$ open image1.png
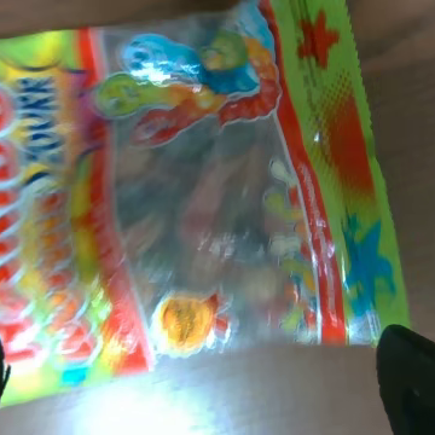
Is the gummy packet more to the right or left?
left

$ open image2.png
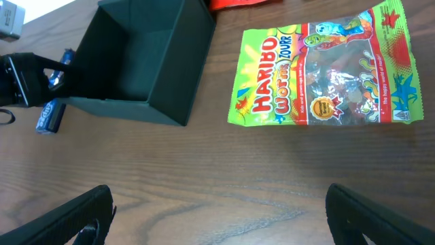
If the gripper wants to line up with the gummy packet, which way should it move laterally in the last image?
right

